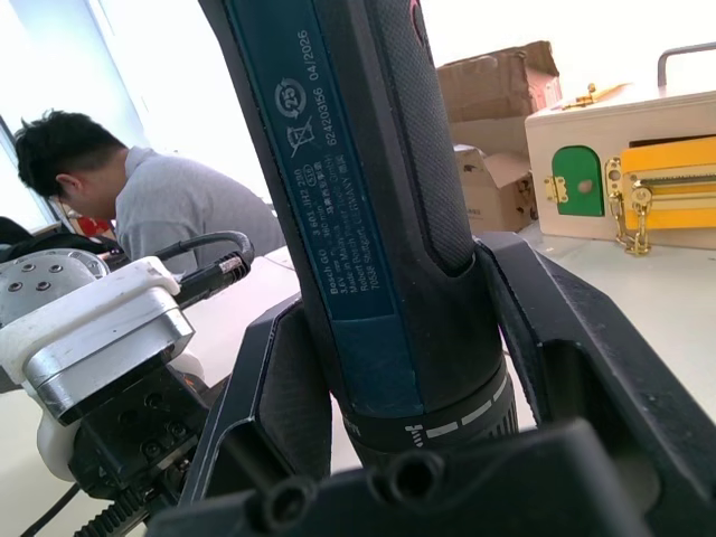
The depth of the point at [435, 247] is 7.1 cm.
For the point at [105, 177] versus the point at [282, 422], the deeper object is the point at [105, 177].
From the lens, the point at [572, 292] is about 6.5 cm away.
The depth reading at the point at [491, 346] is 8.0 cm.
